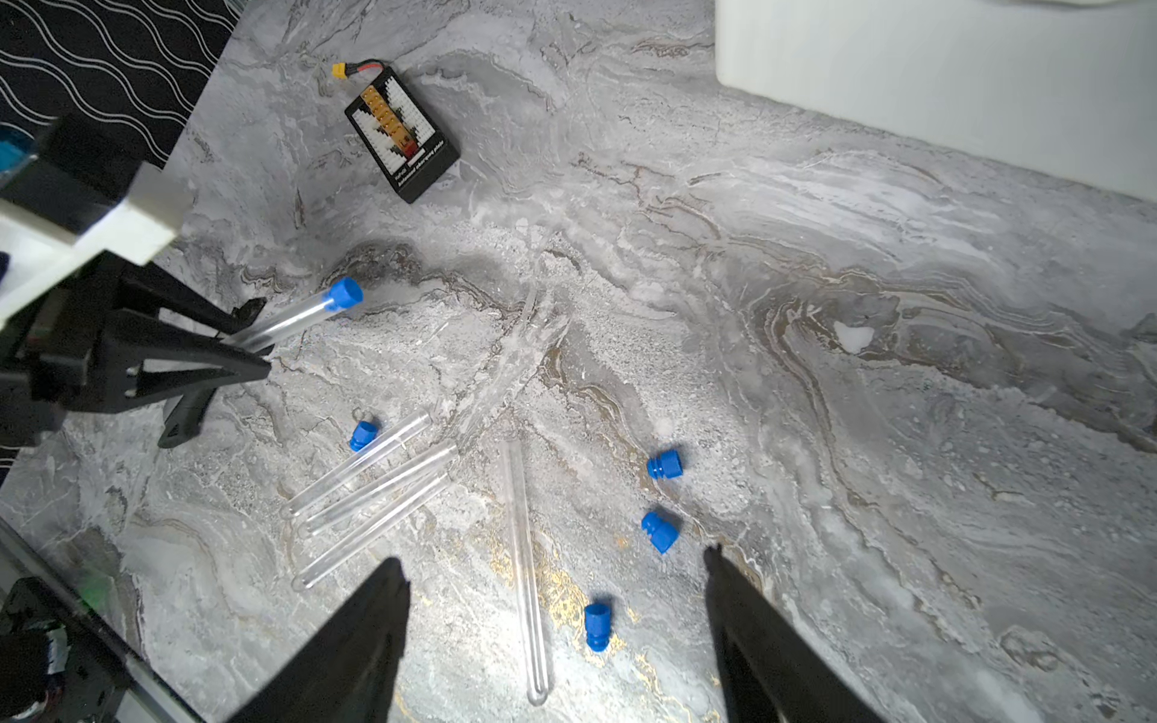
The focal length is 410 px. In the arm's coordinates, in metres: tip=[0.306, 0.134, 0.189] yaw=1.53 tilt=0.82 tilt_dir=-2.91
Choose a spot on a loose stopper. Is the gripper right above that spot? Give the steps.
Loose stopper: at (659, 531)
Where the gripper would land: (639, 529)
Offset right in the image ~ 0.013 m
Offset up in the image ~ 0.001 m
Image right, in the arm's axes = (cos(yaw), sin(yaw)) = (cos(1.53), sin(1.53)) = (0.041, 0.999)
Image up, in the arm's axes = (-sin(yaw), cos(yaw)) = (-0.999, 0.041)
Move = offset right * image right + offset up * image up = 0.013 * (0.041, 0.999) + 0.001 * (-0.999, 0.041) = (0.000, 0.013) m
New position = tip + move = (0.306, 0.134) + (0.000, 0.013) = (0.306, 0.147) m
Distance to move = sqrt(0.000**2 + 0.013**2) = 0.013 m
Lined up (within 0.02 m)? 0.013 < 0.02, so yes
